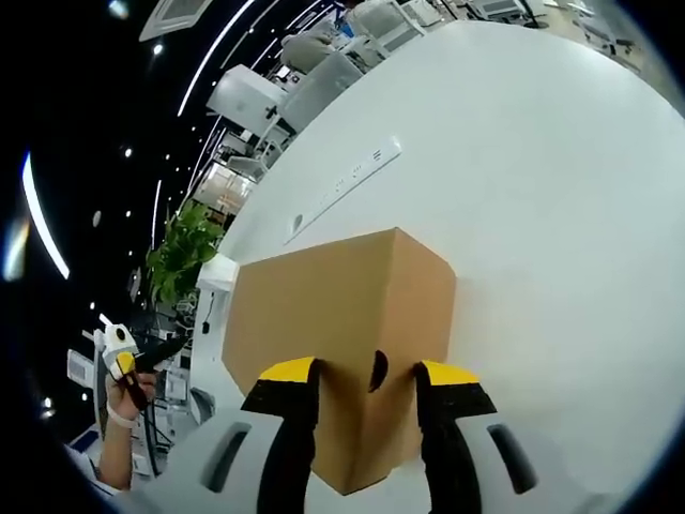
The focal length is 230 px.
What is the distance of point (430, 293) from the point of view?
0.133 metres

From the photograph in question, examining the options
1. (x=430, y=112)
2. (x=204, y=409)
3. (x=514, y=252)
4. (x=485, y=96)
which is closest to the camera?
(x=514, y=252)

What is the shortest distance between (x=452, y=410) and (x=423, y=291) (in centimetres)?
7.4

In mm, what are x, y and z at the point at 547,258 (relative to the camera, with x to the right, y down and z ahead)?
(145, -2, 126)

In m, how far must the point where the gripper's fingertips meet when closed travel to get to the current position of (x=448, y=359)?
0.074

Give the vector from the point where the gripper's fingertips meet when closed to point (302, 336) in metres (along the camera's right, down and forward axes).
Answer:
(-0.045, -0.008, 0.007)

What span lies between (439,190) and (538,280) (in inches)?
5.56

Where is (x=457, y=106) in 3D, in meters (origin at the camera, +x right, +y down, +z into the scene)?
(0.144, -0.221, 0.243)

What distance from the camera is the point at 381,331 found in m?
0.100

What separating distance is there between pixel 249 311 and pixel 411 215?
204mm

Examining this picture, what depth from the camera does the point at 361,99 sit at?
498 millimetres

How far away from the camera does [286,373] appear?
9.2 cm

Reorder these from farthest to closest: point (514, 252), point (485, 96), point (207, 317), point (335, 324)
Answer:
point (207, 317) > point (485, 96) > point (514, 252) > point (335, 324)

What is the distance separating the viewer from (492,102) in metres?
0.199

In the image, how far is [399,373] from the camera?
0.339ft

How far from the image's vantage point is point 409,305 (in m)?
0.116

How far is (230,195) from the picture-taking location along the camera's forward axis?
476.7cm

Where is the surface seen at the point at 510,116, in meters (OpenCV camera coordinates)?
(0.180, -0.170, 0.177)

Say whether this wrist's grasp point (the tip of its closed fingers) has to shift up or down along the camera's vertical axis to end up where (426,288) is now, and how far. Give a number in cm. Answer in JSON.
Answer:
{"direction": "up", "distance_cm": 3.9}

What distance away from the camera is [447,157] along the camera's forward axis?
230 millimetres

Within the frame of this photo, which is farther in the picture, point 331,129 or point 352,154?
point 331,129

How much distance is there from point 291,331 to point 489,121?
30.2 cm

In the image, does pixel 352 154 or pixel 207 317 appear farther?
pixel 207 317

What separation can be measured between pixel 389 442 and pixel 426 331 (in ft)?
0.228

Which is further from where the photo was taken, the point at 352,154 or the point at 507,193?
the point at 352,154

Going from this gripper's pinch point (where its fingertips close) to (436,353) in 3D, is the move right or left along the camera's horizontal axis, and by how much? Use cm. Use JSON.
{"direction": "right", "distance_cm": 4.1}

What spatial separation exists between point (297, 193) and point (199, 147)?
20.032 ft
